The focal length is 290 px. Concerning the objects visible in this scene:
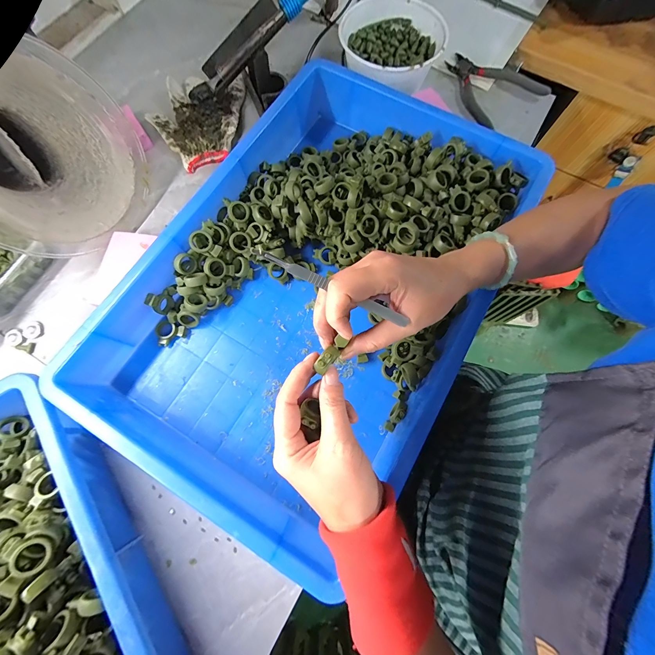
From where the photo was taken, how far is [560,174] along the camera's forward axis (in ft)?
2.31

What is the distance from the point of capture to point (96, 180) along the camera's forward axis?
1.380ft

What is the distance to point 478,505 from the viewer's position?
1.022 ft

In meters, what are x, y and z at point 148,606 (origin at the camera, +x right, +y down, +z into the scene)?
(-0.174, 0.271, 0.284)

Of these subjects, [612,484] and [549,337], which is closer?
[612,484]

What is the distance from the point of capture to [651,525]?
0.16m

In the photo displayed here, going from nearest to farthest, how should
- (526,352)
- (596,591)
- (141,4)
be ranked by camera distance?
(596,591)
(141,4)
(526,352)

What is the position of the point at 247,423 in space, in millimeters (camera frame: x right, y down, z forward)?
(-100, 119, 362)

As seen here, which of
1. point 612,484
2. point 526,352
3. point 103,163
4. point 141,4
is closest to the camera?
point 612,484

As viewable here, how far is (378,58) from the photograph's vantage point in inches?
19.66

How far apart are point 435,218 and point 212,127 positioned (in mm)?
402

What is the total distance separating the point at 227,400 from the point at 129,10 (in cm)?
81.8

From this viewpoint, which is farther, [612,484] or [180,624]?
[180,624]

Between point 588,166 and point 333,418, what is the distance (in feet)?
2.71

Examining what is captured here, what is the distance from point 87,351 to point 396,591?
375mm

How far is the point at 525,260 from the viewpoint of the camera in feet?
0.94

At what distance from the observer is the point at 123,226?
42.8 cm

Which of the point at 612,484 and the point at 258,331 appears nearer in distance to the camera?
the point at 612,484

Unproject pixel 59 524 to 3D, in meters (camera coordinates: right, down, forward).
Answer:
(-0.251, 0.184, 0.273)

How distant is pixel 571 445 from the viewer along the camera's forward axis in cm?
20.2

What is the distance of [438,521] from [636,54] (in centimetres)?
87.0

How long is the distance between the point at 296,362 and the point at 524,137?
0.59 m

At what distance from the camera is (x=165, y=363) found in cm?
38.3
